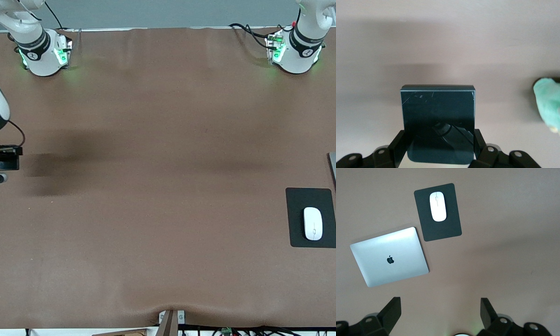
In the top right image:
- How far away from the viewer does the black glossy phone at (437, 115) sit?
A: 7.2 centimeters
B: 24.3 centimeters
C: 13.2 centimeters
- C
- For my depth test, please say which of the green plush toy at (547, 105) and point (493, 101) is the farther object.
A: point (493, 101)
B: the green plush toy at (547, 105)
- A
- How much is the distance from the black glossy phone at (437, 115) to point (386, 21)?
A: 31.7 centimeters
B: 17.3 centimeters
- B
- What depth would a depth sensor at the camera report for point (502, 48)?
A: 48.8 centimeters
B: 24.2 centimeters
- B
